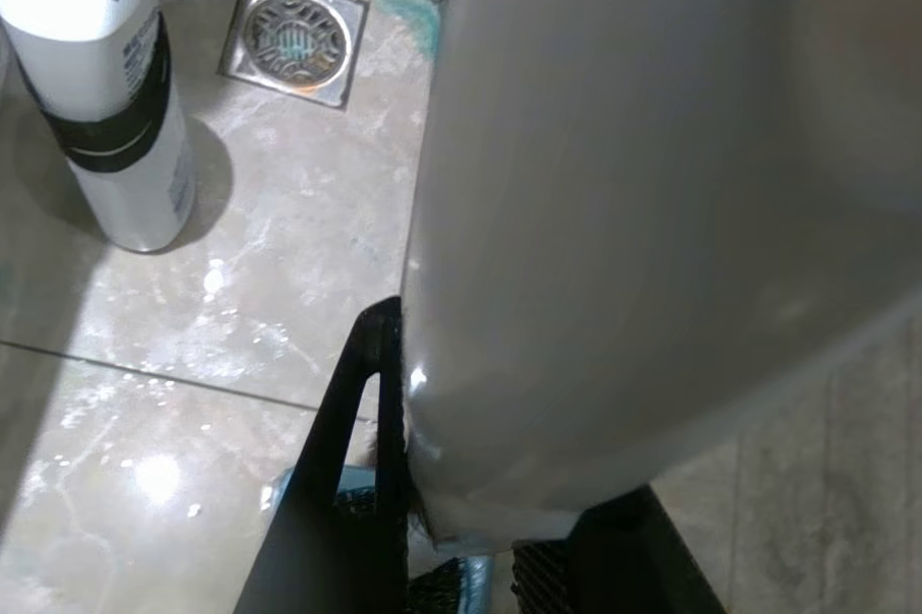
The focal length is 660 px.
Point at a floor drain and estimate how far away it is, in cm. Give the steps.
Location: (292, 29)
Edge pixels: (230, 25), (355, 55)
Apparent size = sqrt((355 - 230)^2 + (55 - 25)^2) = 129 px
True size ≈ 10.0 cm
Distance from the camera = focal length * true size / apparent size = 660 * 10.0 / 129 = 51.2 cm
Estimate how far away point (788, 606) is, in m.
0.501
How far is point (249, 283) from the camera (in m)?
0.472
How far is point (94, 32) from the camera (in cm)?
24.8
